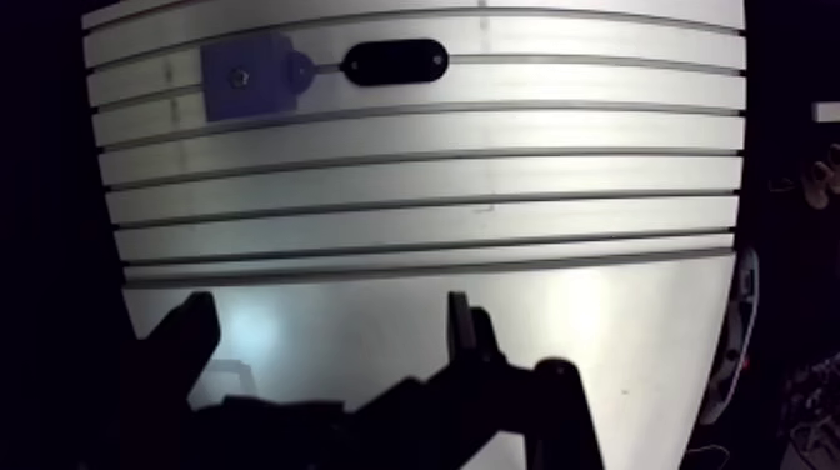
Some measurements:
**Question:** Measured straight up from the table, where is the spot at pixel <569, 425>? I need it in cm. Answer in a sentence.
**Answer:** It's 41.9cm up.

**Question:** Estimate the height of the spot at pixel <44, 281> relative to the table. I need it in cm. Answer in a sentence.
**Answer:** It's 11.1cm up.

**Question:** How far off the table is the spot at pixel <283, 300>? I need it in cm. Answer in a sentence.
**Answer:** It's 0.0cm up.

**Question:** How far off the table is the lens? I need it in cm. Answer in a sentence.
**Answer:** The camera is at 49.8cm.

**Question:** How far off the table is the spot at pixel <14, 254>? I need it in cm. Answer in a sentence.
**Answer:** It's 14.2cm up.

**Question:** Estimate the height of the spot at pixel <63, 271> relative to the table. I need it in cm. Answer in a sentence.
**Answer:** Its height is 8.0cm.

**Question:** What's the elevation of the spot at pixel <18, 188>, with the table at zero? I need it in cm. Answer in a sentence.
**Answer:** It's 11.8cm up.

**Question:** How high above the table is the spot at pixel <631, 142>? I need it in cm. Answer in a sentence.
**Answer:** It's 0.0cm up.

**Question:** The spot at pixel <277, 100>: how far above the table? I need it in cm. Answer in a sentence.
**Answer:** Its height is 7.2cm.

